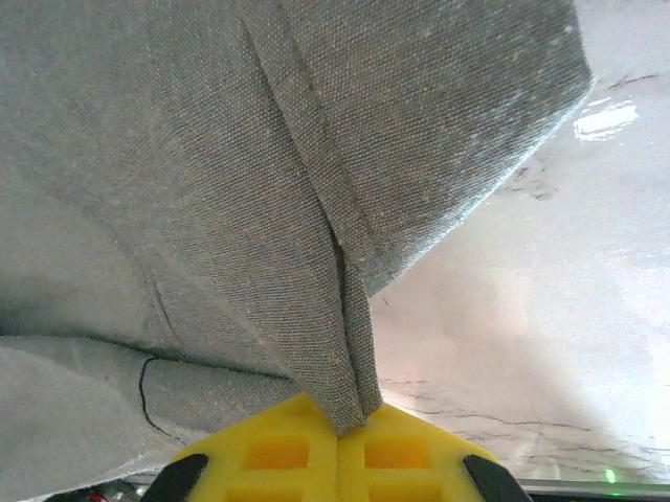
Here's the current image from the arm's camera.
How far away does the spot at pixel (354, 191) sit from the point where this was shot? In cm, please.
Maybe 9.2 centimetres.
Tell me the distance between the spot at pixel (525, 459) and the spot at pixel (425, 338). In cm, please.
About 12.0 centimetres apart.
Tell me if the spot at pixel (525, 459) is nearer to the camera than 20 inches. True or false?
true
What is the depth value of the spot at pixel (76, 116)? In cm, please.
The depth is 12.6 centimetres.
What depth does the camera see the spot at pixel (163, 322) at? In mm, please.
Close to 161 millimetres.
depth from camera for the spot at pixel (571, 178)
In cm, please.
The camera is 10.8 centimetres from the spot at pixel (571, 178).
